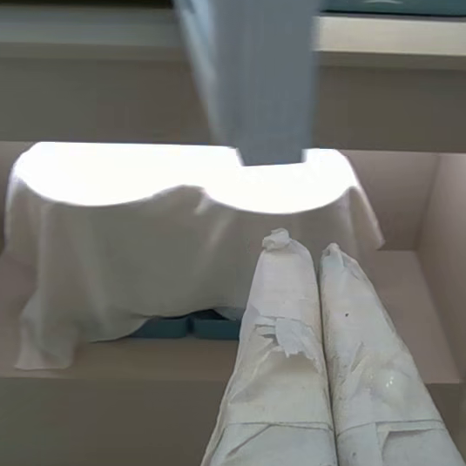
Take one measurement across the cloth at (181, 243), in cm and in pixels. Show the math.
Actual span ~ 57.7 cm
Edges: (16, 258), (378, 226)
Apparent span = sqrt((378 - 16)**2 + (258 - 226)**2) = 363 px
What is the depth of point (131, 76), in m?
0.546
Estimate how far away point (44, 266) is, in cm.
82.1
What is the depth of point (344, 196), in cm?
81.0
